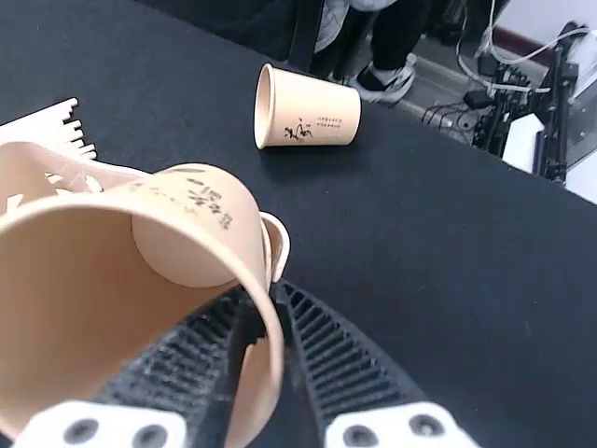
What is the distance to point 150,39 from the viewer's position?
0.45 metres

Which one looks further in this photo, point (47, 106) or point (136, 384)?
point (47, 106)

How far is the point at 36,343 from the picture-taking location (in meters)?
0.13

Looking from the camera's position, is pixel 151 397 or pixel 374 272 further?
pixel 374 272

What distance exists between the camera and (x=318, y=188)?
39.9cm

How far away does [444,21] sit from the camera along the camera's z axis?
1598mm

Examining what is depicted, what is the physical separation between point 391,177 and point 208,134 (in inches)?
7.17

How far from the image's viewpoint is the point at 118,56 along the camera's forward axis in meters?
0.44

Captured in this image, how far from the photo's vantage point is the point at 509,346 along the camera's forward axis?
13.87 inches

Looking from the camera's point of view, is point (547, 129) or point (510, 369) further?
point (547, 129)

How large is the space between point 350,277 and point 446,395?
11.5cm

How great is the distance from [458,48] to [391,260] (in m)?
1.54

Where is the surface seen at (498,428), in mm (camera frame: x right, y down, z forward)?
(156, 159, 322)

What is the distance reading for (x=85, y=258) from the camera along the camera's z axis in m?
0.16

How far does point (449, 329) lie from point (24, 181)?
31.9 centimetres

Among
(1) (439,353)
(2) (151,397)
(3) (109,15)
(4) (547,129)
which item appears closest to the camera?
(2) (151,397)

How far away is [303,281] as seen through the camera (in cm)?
35.5

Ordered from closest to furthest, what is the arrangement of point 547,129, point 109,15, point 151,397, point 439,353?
point 151,397, point 439,353, point 109,15, point 547,129

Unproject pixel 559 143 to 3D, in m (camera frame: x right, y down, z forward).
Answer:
(0.647, -0.183, 1.034)

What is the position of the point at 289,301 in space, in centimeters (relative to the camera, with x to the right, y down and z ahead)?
(-0.1, 2.3, 11.9)

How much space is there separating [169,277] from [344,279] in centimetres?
19.2

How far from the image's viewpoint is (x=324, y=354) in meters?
0.10

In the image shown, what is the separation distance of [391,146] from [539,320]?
0.21 meters
